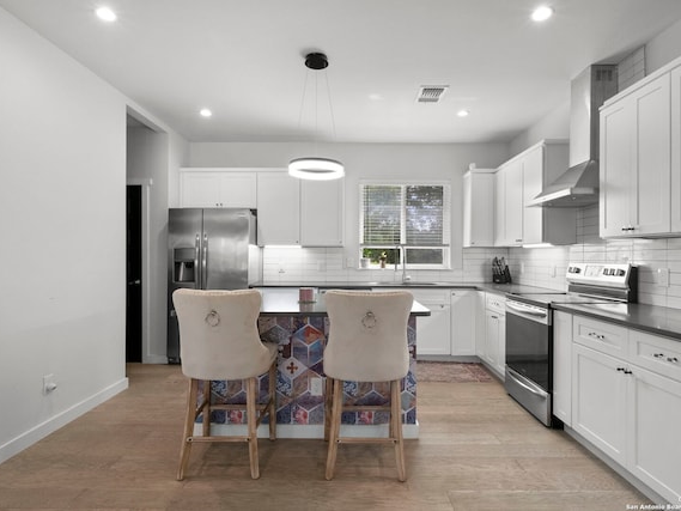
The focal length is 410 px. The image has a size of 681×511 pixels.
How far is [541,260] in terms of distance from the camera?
4.44m

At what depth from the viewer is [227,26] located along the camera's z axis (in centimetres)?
273

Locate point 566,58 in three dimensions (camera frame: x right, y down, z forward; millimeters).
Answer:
(1737, -1515, 3096)

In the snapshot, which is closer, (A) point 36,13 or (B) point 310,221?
(A) point 36,13

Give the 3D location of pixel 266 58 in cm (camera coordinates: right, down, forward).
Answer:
(-57, -153, 315)

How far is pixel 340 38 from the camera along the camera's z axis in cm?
287

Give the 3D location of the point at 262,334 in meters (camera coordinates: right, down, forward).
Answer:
(-0.54, 0.55, 2.83)

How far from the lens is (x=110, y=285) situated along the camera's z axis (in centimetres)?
365

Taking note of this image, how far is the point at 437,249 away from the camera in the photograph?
552 cm

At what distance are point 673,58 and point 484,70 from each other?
1.23 meters

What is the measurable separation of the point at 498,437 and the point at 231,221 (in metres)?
3.43

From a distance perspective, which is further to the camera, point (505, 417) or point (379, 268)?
point (379, 268)

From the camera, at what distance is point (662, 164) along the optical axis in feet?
7.68

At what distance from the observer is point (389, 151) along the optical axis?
5487 millimetres

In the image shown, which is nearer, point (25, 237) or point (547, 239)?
point (25, 237)

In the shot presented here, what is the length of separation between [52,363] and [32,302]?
505 millimetres

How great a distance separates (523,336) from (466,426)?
89 centimetres

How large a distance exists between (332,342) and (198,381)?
97 cm

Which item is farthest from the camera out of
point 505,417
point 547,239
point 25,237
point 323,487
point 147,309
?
point 147,309

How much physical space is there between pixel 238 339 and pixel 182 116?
127 inches

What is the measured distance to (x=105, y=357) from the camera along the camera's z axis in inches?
142

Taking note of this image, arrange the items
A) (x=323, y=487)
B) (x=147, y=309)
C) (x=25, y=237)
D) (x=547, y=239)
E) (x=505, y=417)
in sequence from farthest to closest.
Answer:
(x=147, y=309) > (x=547, y=239) > (x=505, y=417) > (x=25, y=237) > (x=323, y=487)

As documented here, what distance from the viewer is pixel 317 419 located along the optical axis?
112 inches
